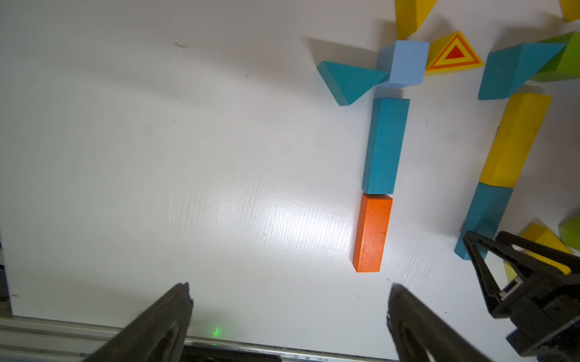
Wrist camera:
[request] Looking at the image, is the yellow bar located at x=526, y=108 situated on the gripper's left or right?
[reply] right
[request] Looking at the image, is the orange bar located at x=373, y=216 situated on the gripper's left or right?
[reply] right
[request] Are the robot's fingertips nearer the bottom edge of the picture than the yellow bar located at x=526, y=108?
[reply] yes
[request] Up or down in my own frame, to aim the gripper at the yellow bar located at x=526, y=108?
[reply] up
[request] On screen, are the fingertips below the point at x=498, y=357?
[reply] no
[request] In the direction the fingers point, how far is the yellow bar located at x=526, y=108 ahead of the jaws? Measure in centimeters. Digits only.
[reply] 14.9
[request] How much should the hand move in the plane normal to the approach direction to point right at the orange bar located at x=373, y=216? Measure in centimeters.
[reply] right by 9.2; down by 4.6
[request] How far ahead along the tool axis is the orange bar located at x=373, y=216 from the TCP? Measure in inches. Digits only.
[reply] 4.7
